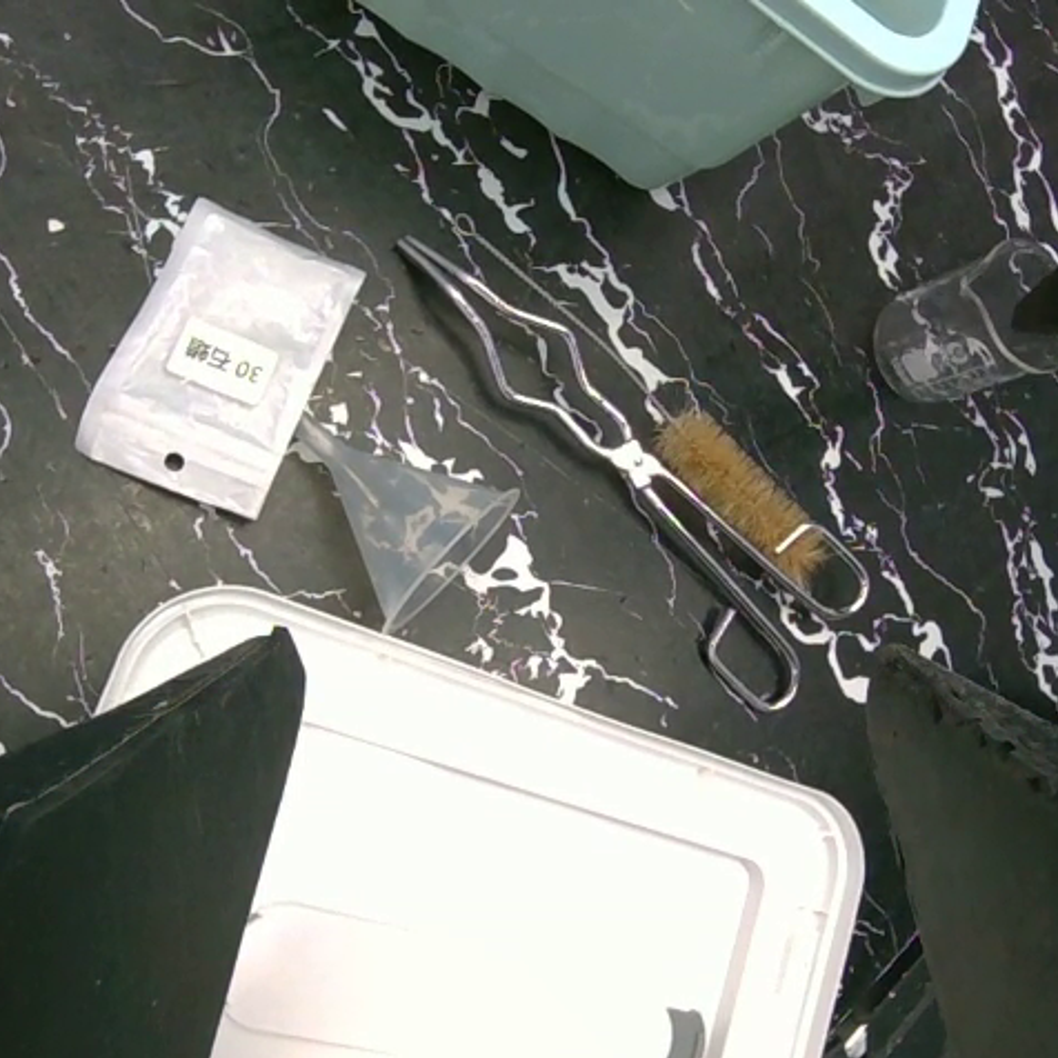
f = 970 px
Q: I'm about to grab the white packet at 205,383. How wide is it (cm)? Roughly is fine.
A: Around 6 cm, I'd say.
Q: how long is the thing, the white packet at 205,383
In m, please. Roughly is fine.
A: 0.09 m end to end.
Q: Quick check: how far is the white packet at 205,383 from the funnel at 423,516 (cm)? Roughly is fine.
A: Approximately 8 cm.
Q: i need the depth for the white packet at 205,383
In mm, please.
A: Somewhere near 303 mm.
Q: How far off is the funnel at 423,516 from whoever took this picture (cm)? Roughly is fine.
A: Its depth is about 34 cm.
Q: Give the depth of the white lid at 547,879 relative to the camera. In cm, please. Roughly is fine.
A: The depth is 35 cm.
